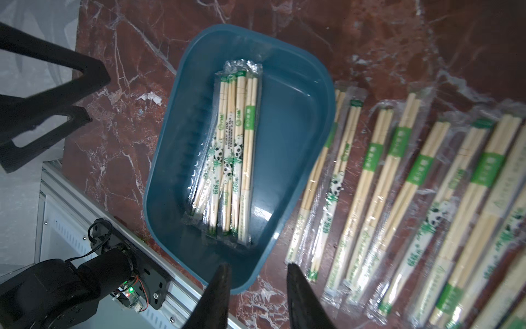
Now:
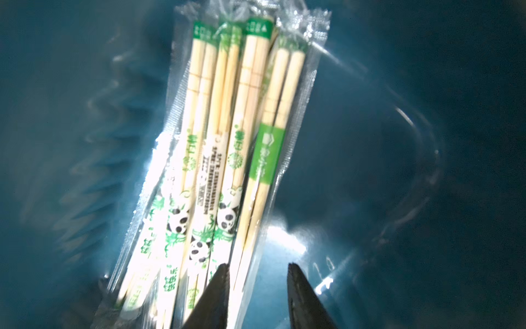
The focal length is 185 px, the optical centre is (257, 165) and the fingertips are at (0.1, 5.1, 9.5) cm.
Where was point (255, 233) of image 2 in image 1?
[249, 155]
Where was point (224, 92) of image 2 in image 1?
[232, 97]
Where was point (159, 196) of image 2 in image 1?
[210, 147]
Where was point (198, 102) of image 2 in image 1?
[223, 102]
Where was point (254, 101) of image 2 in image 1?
[242, 98]
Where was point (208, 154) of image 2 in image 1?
[227, 121]
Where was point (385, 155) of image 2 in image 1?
[298, 109]
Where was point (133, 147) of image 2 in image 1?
[201, 127]
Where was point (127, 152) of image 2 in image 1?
[199, 129]
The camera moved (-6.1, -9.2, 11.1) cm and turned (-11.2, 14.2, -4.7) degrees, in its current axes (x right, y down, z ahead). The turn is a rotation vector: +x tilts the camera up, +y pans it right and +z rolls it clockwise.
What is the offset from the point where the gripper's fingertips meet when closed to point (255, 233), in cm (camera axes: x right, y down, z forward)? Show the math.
Same point in image 1: (249, 155)
Lens distortion: small
With the camera's turn undone = (249, 155) rotated by (11.2, -14.2, 4.7) degrees = (203, 114)
Shift in y = 114 - 233 = -119 px
Pixels from centre = 114 - 165 = -51 px
Depth = (focal length · move down - pixels from centre · move ahead) / shift = (185 · (-9.2) - (-51) · 11.1) / (-119) = (-1702 - (-566.1)) / (-119) = -1135.9 / (-119) = 9.5 cm
Right of the camera ≈ -0.1 cm
Down from the camera ≈ 3.3 cm
From the fingertips = (right, down, depth) - fingertips = (-0.1, 3.3, 9.5) - (0.1, 5.1, 9.5) = (-0.2, -1.8, 0.0) cm
Would closing now pinch that exact spot? maybe
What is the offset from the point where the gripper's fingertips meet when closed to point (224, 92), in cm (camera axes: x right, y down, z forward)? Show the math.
Same point in image 1: (232, 97)
Lens distortion: small, but non-square pixels can throw off triangulation
Depth by eye ≈ 8.1 cm
Right of the camera ≈ -1.4 cm
Down from the camera ≈ -3.0 cm
From the fingertips = (right, down, depth) - fingertips = (-1.4, -3.0, 8.1) - (0.1, 5.1, 9.5) = (-1.5, -8.1, -1.4) cm
Would closing now pinch that exact spot? no
